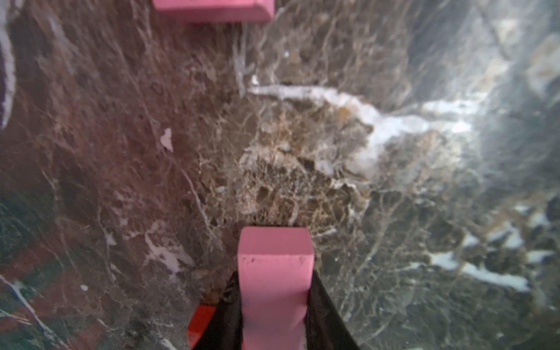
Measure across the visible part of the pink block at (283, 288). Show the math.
Physical size ~ 2.7 cm
Edge pixels: (240, 288), (309, 288)
Size in pixels = 309 - 240 = 69 px
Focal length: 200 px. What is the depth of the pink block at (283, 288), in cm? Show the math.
Distance = focal length * physical size / size in pixels = 200 * 2.7 / 69 = 7.8 cm
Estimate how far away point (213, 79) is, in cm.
6.8
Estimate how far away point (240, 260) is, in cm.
7.3
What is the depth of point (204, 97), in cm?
7.1
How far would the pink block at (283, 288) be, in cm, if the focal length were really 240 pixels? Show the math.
Distance = focal length * physical size / size in pixels = 240 * 2.7 / 69 = 9.4 cm
